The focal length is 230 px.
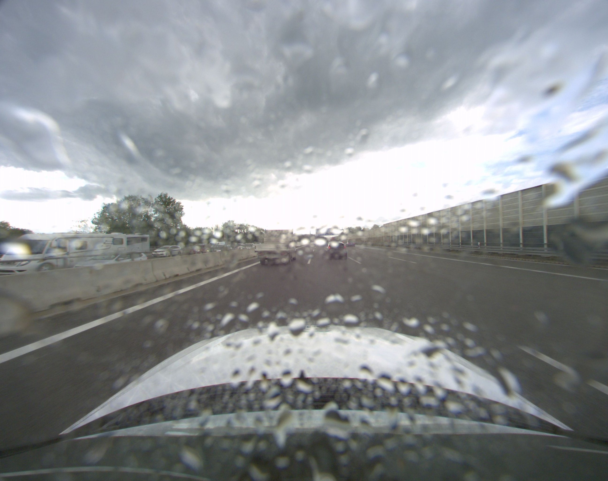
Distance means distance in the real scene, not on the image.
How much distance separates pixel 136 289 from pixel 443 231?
33.5 metres

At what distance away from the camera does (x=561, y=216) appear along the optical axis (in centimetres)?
1586

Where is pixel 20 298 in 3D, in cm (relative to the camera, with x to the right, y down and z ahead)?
(-585, 120, 462)

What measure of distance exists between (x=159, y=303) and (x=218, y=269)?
6.72m

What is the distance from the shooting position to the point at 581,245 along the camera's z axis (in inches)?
580

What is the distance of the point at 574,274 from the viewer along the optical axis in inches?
372

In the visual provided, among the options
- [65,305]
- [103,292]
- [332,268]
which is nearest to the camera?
[65,305]

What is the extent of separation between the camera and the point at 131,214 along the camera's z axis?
241 feet

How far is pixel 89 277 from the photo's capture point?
19.9ft

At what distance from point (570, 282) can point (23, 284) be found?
602 inches

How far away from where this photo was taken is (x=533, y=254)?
16512 millimetres

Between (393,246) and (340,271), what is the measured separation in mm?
41652

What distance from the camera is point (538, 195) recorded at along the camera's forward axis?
57.3 ft

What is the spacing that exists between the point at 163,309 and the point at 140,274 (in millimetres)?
3532

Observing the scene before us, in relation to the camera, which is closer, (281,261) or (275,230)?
(281,261)

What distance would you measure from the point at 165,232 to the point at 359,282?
85459 millimetres

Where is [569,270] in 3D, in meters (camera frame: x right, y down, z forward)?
(12.66, 1.48, 11.03)

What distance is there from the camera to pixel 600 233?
13746 millimetres

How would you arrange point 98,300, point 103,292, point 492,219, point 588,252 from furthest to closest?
point 492,219, point 588,252, point 103,292, point 98,300

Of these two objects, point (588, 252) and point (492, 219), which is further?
point (492, 219)

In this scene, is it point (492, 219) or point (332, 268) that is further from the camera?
point (492, 219)

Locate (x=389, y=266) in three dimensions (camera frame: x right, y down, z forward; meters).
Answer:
(4.75, 1.58, 13.23)

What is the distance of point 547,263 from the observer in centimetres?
1386
